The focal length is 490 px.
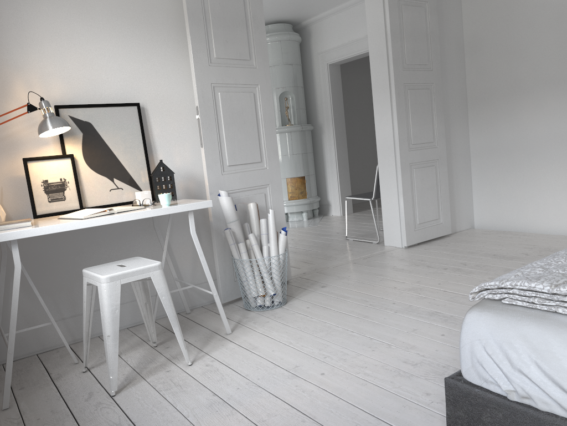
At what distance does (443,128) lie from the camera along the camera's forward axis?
4745 millimetres

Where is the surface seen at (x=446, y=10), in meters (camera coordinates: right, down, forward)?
(1.60, -1.96, 4.80)

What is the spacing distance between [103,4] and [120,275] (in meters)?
1.73

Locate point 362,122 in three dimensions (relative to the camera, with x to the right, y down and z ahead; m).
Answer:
(1.35, -1.50, 8.36)

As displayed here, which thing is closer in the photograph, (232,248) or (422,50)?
(232,248)

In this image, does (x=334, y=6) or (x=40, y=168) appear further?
(x=334, y=6)

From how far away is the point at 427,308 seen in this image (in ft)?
9.50

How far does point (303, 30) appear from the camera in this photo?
23.4ft

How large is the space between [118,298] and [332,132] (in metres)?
5.16

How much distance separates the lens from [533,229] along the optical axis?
468 cm

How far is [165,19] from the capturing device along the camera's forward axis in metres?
3.18

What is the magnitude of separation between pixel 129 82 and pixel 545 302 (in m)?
2.65

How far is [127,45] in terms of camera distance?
10.0ft

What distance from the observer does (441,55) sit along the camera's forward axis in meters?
4.78

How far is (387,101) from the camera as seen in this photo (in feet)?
14.6

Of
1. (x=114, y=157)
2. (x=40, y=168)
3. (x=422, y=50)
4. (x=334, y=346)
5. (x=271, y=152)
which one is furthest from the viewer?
(x=422, y=50)

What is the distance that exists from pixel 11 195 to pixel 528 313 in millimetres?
2611

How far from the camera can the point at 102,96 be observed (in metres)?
2.98

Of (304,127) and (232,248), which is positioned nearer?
(232,248)

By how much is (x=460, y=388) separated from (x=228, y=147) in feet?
7.72

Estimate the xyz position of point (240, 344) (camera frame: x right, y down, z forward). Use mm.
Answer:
(-231, 713, 2640)

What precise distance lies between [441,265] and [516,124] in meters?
1.81

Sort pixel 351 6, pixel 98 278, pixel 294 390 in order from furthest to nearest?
pixel 351 6 > pixel 98 278 > pixel 294 390
